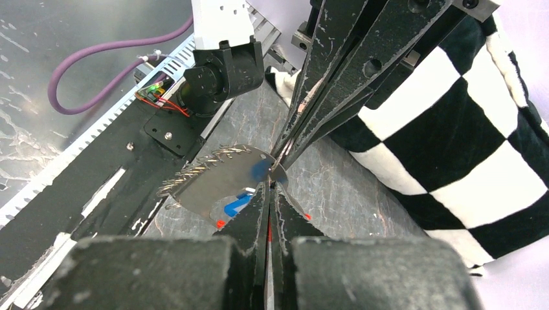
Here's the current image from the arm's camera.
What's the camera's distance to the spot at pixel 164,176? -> The distance between the lens and the spot at pixel 164,176 is 38.8 centimeters.
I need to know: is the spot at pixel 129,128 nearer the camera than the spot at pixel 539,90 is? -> yes
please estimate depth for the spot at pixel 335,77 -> The spot at pixel 335,77 sits 14.3 centimeters from the camera.
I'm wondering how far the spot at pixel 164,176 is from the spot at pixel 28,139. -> The spot at pixel 164,176 lies at a distance from the spot at pixel 28,139 of about 15.4 centimeters.
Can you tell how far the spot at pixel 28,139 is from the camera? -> As far as I can tell, the spot at pixel 28,139 is 31.7 centimeters from the camera.
